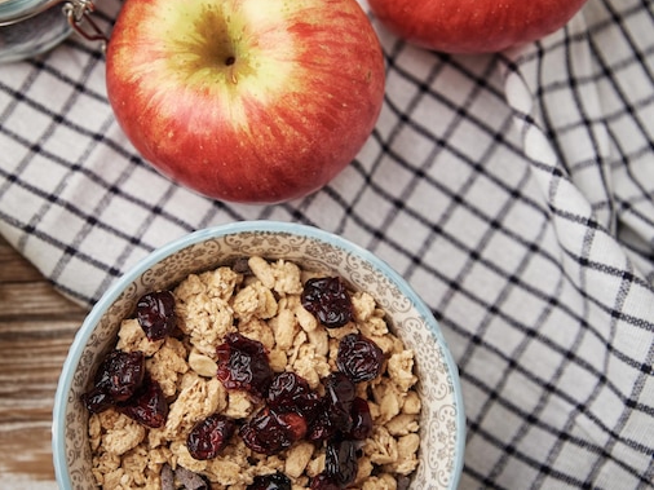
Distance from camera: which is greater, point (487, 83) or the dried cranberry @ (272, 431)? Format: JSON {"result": "point (487, 83)"}
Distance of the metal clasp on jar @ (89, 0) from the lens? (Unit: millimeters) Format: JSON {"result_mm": 419}
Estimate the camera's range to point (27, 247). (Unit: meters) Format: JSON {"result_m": 0.446}
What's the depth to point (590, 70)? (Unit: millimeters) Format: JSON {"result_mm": 463}
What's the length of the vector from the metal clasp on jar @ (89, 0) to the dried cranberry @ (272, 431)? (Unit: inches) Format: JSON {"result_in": 5.3}
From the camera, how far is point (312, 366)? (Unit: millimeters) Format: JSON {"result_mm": 406}
